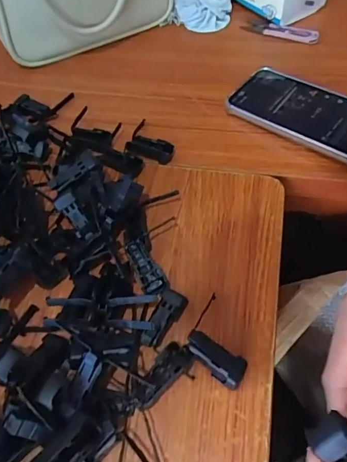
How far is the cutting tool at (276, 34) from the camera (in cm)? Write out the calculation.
Edge pixels: (242, 26), (318, 40)
Real size across the view ≈ 10.3 cm
Apparent size = sqrt((318 - 242)^2 + (40 - 26)^2) = 77 px
Focal length ≈ 400 px
Depth = focal length * real size / apparent size = 400 * 10.3 / 77 = 53.5 cm
